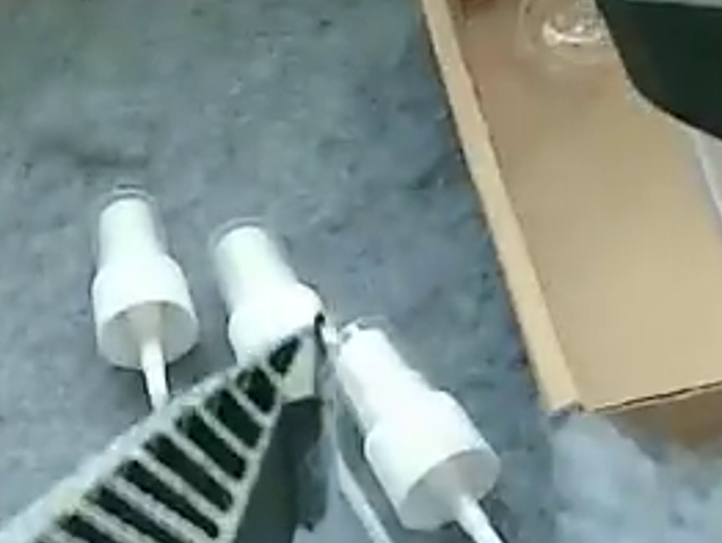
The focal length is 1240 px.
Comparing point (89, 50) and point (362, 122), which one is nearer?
point (362, 122)

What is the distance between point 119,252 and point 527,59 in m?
0.112

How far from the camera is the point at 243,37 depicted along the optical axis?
0.342 metres

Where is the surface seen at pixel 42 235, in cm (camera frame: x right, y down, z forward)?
(-8.2, -0.9, 31.9)

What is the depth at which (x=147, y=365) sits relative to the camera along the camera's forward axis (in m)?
0.272

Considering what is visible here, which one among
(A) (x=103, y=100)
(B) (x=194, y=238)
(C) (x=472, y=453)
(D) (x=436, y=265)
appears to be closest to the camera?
(C) (x=472, y=453)

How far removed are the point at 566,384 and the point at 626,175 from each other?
8.5cm

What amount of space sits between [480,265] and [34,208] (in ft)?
0.398

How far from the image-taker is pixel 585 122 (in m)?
0.296

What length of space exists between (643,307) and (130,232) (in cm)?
11.8

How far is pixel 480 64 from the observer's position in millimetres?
314

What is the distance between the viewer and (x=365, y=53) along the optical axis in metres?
0.328

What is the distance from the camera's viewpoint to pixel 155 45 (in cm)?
34.9

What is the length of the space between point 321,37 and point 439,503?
145mm

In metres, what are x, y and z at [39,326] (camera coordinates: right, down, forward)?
(-0.078, 0.013, 0.303)

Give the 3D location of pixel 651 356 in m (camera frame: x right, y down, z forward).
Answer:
(0.060, 0.017, 0.259)

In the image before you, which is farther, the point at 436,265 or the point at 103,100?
the point at 103,100

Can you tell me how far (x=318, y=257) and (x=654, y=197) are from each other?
0.258 ft

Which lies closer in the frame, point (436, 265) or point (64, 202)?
point (436, 265)

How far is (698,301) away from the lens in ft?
0.862

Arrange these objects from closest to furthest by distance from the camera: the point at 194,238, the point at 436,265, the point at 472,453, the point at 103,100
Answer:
1. the point at 472,453
2. the point at 436,265
3. the point at 194,238
4. the point at 103,100

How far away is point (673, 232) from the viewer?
0.897 ft

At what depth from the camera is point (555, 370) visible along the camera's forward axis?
21.7 centimetres
